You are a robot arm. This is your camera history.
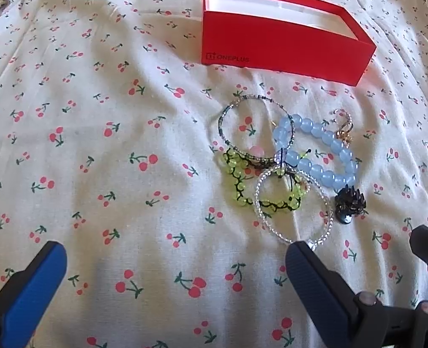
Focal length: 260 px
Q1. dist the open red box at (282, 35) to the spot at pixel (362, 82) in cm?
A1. Roughly 12.1 centimetres in a straight line.

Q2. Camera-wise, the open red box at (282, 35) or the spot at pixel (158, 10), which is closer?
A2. The open red box at (282, 35), I think.

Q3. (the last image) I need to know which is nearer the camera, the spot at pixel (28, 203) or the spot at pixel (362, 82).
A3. The spot at pixel (28, 203) is nearer the lens.

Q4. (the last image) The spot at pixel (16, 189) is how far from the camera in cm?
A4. Around 15.3 centimetres.

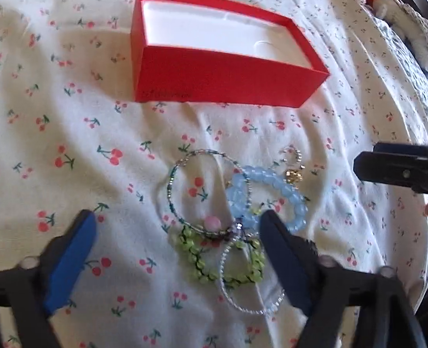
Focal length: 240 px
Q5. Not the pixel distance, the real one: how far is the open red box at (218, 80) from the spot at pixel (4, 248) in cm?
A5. Roughly 19.3 centimetres in a straight line.

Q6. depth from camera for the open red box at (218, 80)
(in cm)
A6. It's 17.4 centimetres away.

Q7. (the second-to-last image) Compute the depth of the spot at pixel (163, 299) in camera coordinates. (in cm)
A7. It's 13.2 centimetres away.

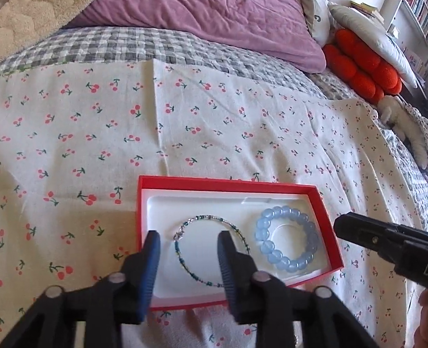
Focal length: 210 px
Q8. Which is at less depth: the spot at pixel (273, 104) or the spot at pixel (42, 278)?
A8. The spot at pixel (42, 278) sits closer.

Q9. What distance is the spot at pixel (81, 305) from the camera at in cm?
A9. 5.7 centimetres.

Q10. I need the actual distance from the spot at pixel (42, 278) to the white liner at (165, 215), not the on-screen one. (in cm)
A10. It comes to 10.9 centimetres.

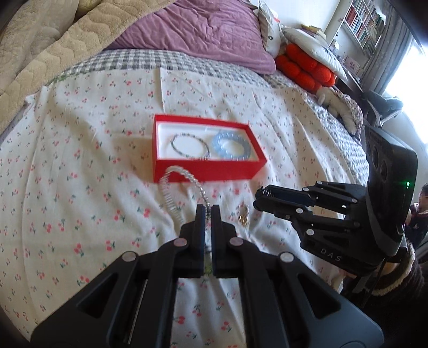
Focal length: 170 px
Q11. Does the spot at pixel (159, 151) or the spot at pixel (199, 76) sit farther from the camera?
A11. The spot at pixel (199, 76) lies farther out.

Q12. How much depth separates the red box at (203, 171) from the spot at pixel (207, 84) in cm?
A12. About 16.4 centimetres.

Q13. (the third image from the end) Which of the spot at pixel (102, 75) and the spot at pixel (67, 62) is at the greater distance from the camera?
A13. The spot at pixel (102, 75) is the more distant one.

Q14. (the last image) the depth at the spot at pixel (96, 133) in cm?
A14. Looks like 22.0 centimetres.

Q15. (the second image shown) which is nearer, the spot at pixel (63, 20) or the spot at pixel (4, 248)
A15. The spot at pixel (4, 248).

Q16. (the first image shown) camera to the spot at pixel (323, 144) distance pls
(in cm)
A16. Looks like 20.2 centimetres.

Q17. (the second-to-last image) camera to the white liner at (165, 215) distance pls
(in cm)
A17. Its depth is about 15.1 centimetres.

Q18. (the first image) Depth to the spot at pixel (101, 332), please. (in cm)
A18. 11.6 centimetres.

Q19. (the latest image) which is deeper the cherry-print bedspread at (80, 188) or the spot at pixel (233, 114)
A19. The spot at pixel (233, 114) is the more distant one.

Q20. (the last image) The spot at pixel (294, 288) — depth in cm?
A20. I'd say 4.4 centimetres.

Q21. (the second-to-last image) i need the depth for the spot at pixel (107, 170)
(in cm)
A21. Close to 18.5 centimetres.

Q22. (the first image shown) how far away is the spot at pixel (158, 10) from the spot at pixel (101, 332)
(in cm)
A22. About 33.0 centimetres apart.

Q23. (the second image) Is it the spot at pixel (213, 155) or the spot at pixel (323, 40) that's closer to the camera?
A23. The spot at pixel (213, 155), it seems.

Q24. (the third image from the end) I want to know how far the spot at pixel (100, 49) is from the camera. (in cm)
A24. 17.6 centimetres, roughly.

